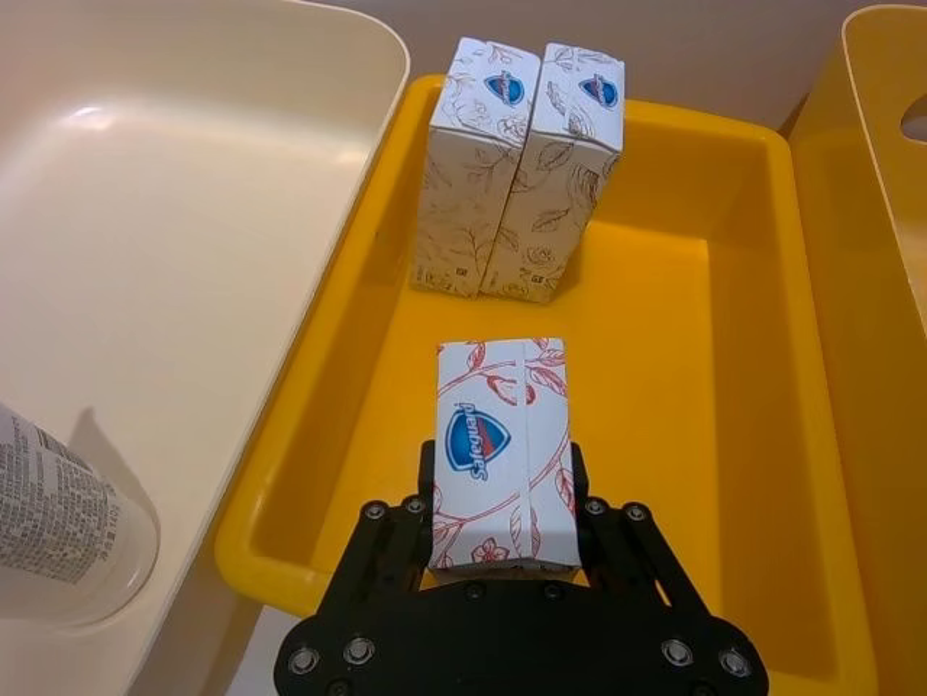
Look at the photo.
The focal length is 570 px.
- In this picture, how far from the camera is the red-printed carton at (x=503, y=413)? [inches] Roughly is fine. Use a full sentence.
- Looking through the camera, the red-printed carton at (x=503, y=413) is about 6 inches away.
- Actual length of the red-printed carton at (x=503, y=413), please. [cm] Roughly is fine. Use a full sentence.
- Measured along its longest side, the red-printed carton at (x=503, y=413) is about 6 centimeters.
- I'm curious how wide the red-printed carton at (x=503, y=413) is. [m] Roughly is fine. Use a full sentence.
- To fit around the red-printed carton at (x=503, y=413), the fingers should spread 0.03 meters.
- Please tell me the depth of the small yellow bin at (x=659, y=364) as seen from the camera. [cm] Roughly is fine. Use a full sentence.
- The distance between the lens and the small yellow bin at (x=659, y=364) is 28 centimeters.
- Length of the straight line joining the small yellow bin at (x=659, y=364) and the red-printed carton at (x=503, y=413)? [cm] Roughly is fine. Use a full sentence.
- The real-world distance between the small yellow bin at (x=659, y=364) and the red-printed carton at (x=503, y=413) is approximately 15 centimeters.
